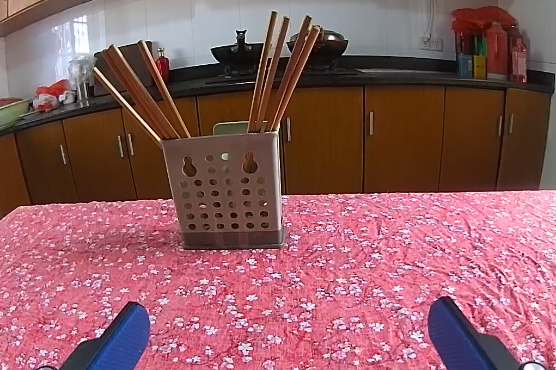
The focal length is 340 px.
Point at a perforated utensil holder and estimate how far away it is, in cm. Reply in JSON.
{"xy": [225, 180], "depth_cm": 37.2}
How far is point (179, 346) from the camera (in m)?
0.26
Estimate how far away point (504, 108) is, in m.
1.46
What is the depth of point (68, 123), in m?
1.42
